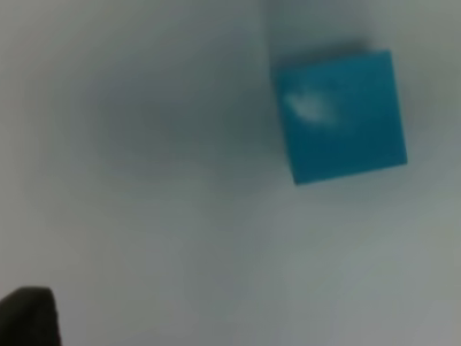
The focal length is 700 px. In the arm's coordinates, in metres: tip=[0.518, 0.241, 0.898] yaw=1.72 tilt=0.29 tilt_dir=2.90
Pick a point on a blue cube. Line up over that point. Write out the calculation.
Blue cube: at (342, 117)
Going straight down, the gripper lands at: (279, 167)
Error right in the picture ≈ 0.019 m
Error up in the picture ≈ 0.021 m
Picture right, in the arm's axes = (cos(yaw), sin(yaw)) = (cos(1.72), sin(1.72)) = (-0.149, 0.989)
Picture up, in the arm's axes = (-sin(yaw), cos(yaw)) = (-0.989, -0.149)
Move = error right · picture right + error up · picture up = 0.019 · (-0.149, 0.989) + 0.021 · (-0.989, -0.149) = (-0.024, 0.016) m
Target = tip + move = (0.518, 0.241) + (-0.024, 0.016) = (0.494, 0.257) m
Length of the move = √((-0.024)² + 0.016²) = 0.029 m
Lined up already (within 0.02 m)? 0.029 ≥ 0.02, so no
